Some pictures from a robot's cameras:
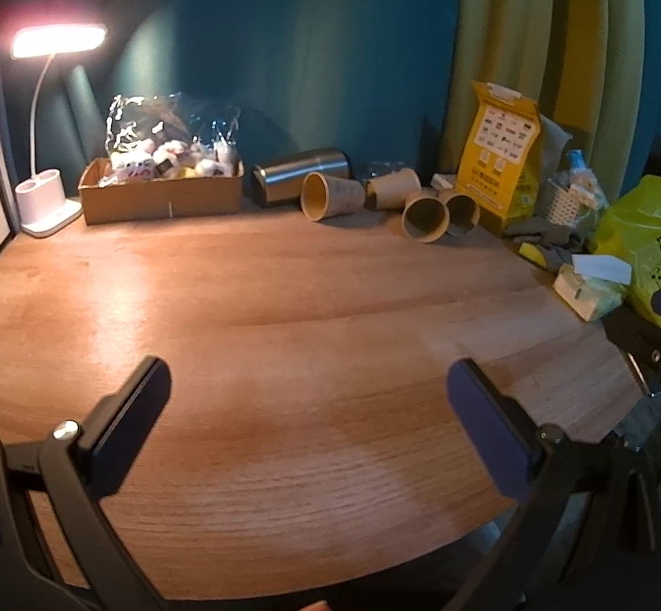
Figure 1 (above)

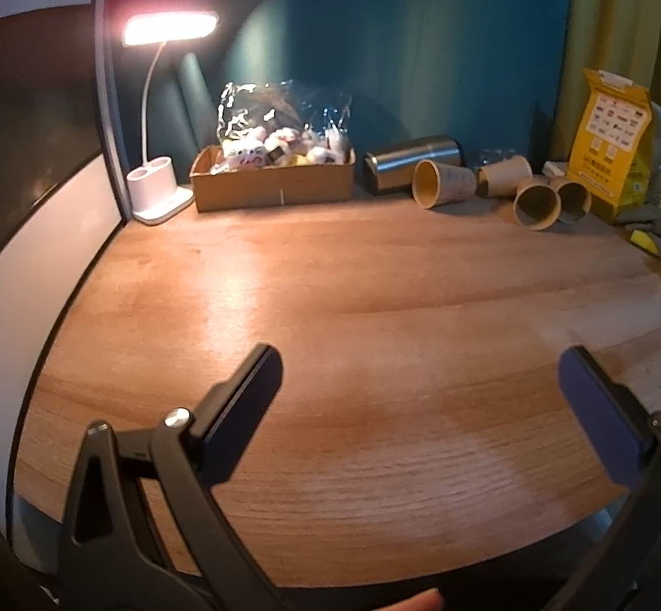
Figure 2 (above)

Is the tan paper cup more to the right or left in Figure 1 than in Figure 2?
left

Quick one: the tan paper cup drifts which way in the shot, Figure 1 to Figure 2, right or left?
right

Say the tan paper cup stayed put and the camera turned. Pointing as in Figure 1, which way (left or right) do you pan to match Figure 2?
left

